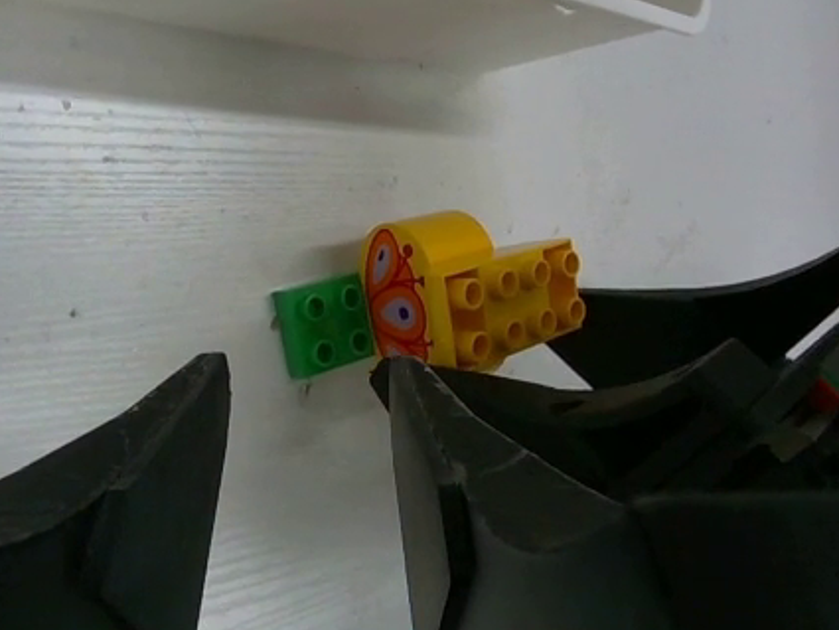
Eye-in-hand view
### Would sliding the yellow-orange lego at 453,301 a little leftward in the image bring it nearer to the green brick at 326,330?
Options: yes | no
yes

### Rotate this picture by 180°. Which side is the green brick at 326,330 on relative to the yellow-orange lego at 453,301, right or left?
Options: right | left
right

